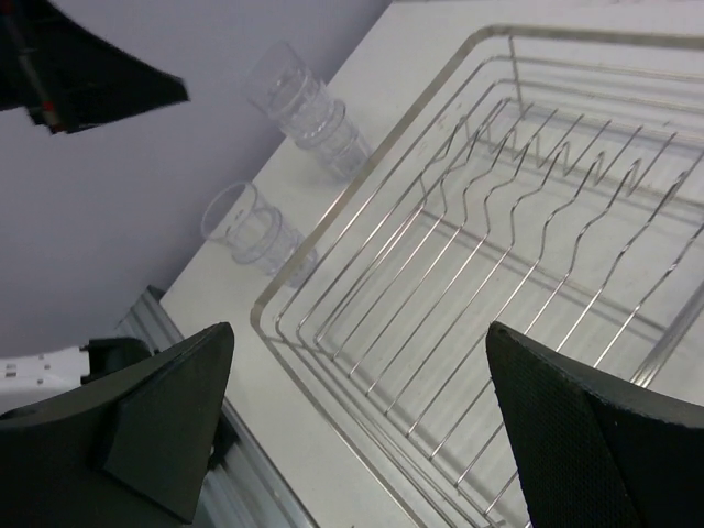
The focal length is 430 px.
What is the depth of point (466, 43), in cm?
45.7
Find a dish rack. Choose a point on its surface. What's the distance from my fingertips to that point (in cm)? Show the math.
Where the fingertips would meet: pixel (356, 323), depth ≈ 14.9 cm
Dish rack: pixel (531, 198), depth ≈ 45.7 cm
Ahead = object depth - fingertip depth = 45.7 - 14.9 = 30.8 cm
Right of the fingertips ≈ 18.3 cm
Down from the fingertips ≈ -9.5 cm
Total distance = √(ahead² + right² + down²) = √(30.8² + 18.3² + (-9.5)²) = 37.1 cm
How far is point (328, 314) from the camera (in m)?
0.53
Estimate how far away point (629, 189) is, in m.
0.40
